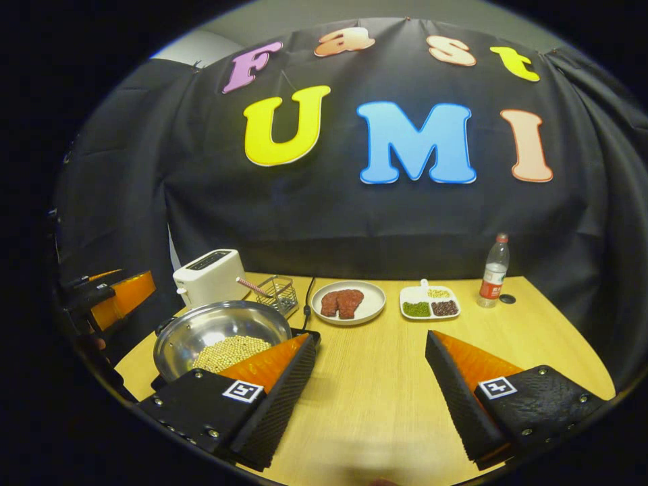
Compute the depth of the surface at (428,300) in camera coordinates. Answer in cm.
Depth: 52.3 centimeters.
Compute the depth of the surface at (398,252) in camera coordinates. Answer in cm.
Depth: 64.9 centimeters.
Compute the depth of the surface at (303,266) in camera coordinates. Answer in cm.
Depth: 77.7 centimeters.
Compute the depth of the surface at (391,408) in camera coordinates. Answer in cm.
Depth: 24.6 centimeters.
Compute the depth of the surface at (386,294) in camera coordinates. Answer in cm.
Depth: 61.6 centimeters.
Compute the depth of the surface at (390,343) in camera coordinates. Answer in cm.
Depth: 41.3 centimeters.
